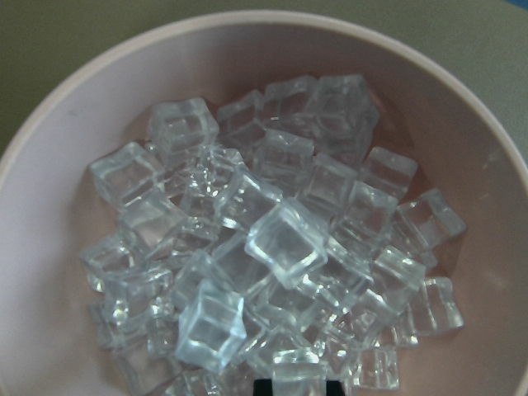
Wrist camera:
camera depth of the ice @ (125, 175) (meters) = 0.170
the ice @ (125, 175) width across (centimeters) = 2.9
